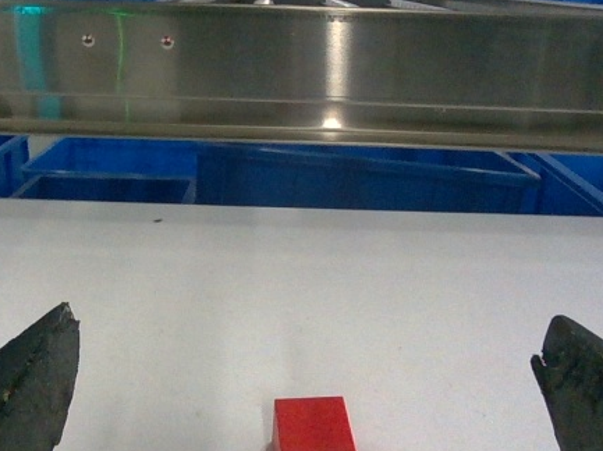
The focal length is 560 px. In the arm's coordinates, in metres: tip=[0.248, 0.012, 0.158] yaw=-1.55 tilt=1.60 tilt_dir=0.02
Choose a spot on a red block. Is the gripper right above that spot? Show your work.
Red block: pixel (314, 448)
Going straight down, the gripper lands: below the image
Gap right in the image: about 0.017 m
Gap up in the image: about 0.092 m
Image right, in the arm's axes = (cos(yaw), sin(yaw)) = (cos(-1.55), sin(-1.55)) = (0.021, -1.000)
Image up, in the arm's axes = (-sin(yaw), cos(yaw)) = (1.000, 0.021)
Move = gap right * image right + gap up * image up = 0.017 * (0.021, -1.000) + 0.092 * (1.000, 0.021) = (0.092, -0.015) m
Goal = tip + move = (0.248, 0.012) + (0.092, -0.015) = (0.340, -0.003) m
Distance to move = sqrt(0.092^2 + (-0.015)^2) = 0.093 m
Lined up (within 0.02 m)? 0.093 >= 0.02, so no
